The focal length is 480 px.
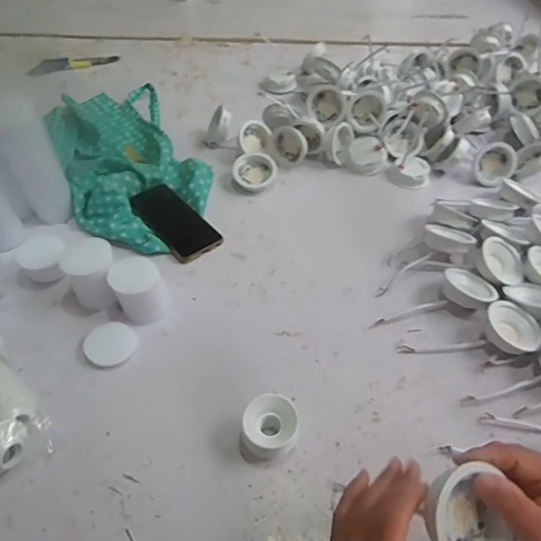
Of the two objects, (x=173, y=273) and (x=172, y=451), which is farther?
(x=173, y=273)

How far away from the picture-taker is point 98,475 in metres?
0.492

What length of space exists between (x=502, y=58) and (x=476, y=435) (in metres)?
0.804

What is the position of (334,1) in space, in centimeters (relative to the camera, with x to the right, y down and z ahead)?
(18.2, -76.0, 135.8)

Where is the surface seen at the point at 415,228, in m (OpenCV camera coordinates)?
(0.223, -0.065, 0.738)

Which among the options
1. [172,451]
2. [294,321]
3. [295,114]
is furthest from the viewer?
[295,114]

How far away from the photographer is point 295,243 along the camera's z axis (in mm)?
734

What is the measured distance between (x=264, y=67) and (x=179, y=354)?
76.6cm

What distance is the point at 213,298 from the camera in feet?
2.156

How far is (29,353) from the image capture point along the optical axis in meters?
0.592

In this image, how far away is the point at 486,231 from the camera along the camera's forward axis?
2.310 feet

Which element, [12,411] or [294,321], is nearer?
[12,411]

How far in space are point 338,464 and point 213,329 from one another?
0.225m

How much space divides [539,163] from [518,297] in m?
0.318

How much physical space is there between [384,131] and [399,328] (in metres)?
0.401

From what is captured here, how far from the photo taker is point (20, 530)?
1.496ft

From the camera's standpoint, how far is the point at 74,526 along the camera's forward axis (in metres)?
0.461

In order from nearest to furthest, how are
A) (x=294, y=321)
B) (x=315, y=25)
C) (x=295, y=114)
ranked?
(x=294, y=321) < (x=295, y=114) < (x=315, y=25)

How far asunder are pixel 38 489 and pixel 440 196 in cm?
69.2

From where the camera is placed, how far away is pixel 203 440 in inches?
20.38

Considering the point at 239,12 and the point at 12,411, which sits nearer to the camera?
the point at 12,411

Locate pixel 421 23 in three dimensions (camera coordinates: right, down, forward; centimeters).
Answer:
(41.8, -68.1, 132.5)

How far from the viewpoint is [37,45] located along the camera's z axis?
111.7cm
